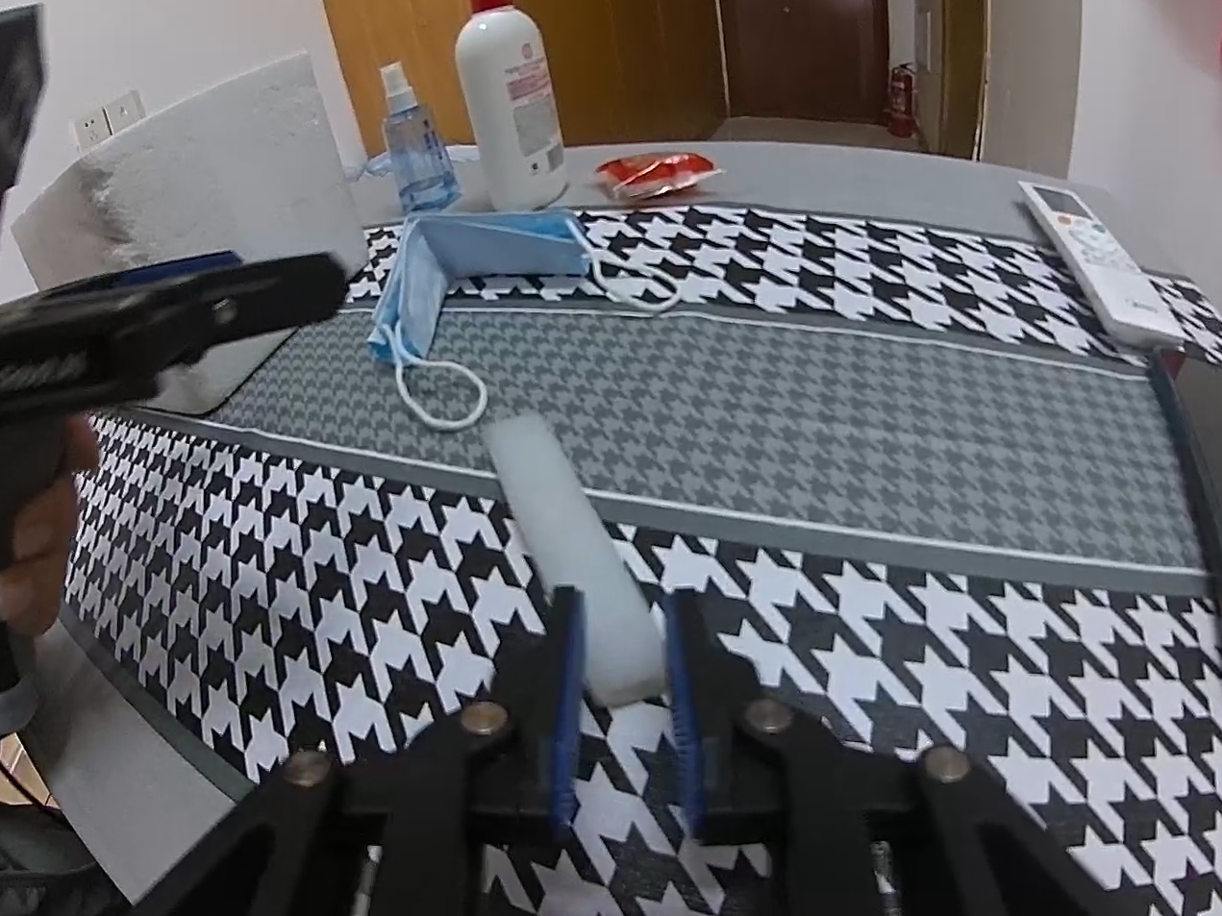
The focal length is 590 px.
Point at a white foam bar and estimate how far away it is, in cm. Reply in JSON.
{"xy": [565, 537], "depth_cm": 15.7}
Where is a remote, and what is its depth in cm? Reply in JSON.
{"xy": [1115, 285], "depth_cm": 20.4}
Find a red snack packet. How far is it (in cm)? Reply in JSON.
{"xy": [635, 177], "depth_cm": 33.7}
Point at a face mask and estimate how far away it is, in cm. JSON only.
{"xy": [442, 251], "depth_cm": 29.2}
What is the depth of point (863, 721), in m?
0.120
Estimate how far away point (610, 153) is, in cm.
45.6
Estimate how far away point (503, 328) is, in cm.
26.6
